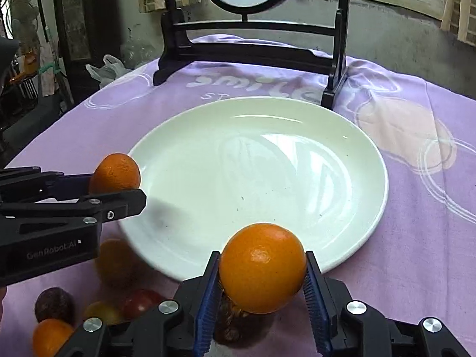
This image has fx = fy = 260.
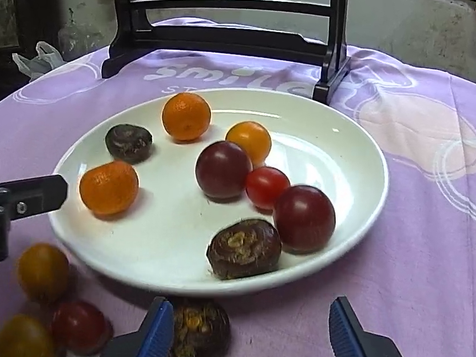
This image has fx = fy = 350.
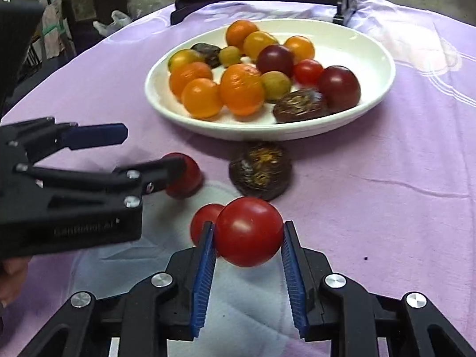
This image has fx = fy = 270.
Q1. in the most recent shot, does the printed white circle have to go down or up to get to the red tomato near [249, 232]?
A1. up

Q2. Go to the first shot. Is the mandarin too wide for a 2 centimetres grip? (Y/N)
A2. Y.

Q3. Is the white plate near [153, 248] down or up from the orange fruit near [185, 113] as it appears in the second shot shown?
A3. down

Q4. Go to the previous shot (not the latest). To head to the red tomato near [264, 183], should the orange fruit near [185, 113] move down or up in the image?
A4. down

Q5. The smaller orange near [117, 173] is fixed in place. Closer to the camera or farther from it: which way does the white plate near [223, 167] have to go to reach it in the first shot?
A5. closer

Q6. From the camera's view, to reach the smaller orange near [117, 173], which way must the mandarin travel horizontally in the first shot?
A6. left

